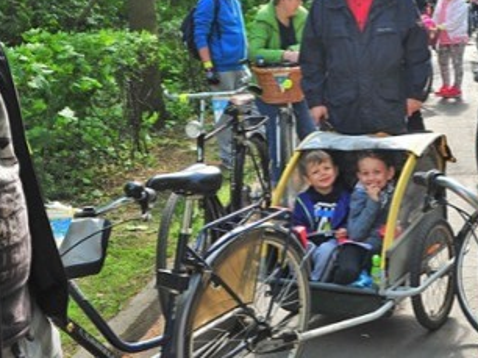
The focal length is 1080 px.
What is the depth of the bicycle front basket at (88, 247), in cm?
360.5
